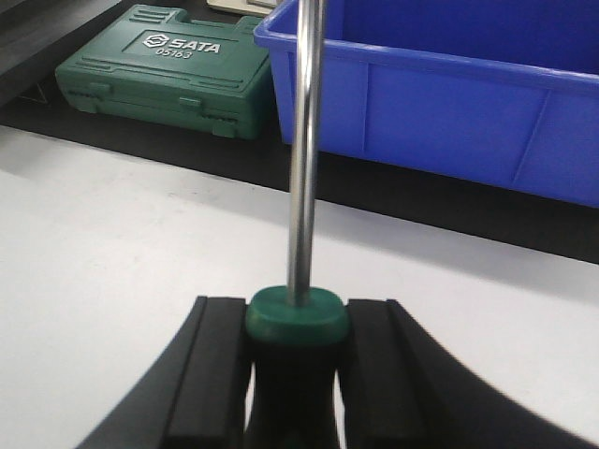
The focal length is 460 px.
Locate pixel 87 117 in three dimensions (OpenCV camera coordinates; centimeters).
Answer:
(-35.4, -15.4, 77.8)

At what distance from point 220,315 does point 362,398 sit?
38 millimetres

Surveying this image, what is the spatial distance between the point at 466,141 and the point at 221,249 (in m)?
0.337

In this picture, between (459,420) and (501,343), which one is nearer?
(459,420)

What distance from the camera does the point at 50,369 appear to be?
499 mm

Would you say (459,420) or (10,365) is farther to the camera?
(10,365)

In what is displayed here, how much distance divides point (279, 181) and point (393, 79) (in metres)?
0.224

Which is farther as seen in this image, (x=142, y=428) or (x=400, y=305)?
(x=400, y=305)

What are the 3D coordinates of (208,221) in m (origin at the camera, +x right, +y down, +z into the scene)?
(-0.127, 0.016, 0.644)

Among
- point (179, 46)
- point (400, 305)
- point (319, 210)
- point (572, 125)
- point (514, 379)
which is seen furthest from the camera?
point (179, 46)

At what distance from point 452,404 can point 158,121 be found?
722 millimetres

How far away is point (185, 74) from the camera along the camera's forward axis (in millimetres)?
704

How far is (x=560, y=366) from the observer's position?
47.7 centimetres

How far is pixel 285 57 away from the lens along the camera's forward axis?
0.582m

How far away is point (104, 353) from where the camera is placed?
0.510 m

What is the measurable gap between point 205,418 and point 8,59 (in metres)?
0.844

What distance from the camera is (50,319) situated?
1.785ft

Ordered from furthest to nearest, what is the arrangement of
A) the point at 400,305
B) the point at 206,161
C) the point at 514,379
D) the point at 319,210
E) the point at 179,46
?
the point at 179,46 > the point at 206,161 > the point at 319,210 > the point at 514,379 > the point at 400,305

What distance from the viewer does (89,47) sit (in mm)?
779

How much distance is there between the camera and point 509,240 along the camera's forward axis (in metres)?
0.588

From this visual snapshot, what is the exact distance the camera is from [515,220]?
1.933 feet

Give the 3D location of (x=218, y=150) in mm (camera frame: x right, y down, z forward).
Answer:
(-124, -91, 710)

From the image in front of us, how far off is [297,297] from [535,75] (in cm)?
46.2
